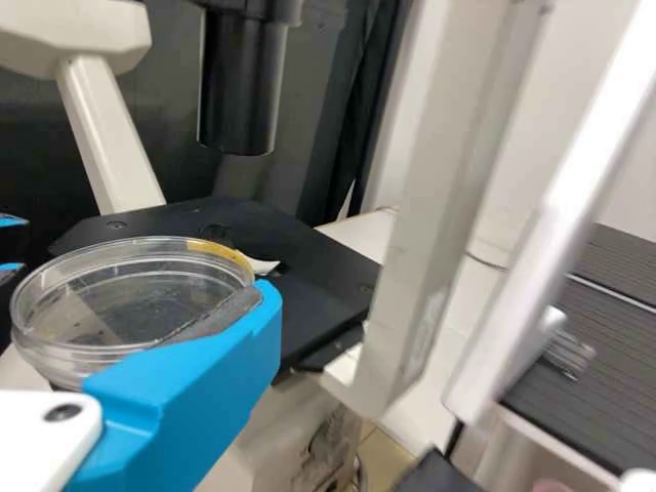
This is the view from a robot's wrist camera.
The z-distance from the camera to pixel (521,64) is 7.6 in.
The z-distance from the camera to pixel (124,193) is 14.9 in.
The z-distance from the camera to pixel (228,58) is 10.0 in.
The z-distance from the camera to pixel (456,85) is 7.0 in.
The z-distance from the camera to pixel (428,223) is 7.9 in.
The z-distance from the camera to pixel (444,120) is 7.3 in.
